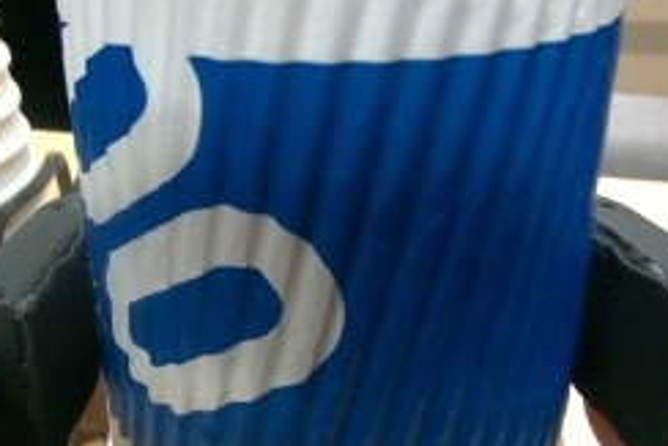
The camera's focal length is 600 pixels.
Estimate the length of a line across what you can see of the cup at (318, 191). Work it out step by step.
Actual size ≈ 5.3 cm
Edges: (83, 191), (592, 191)
Size in the image = 592 - 83 = 509 px
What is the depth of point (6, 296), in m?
0.067
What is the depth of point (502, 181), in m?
0.054
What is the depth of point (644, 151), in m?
1.859
